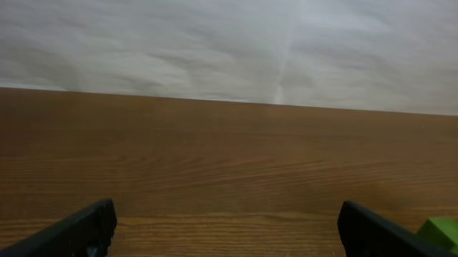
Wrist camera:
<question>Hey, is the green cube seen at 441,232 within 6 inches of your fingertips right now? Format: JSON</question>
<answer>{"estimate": false}</answer>
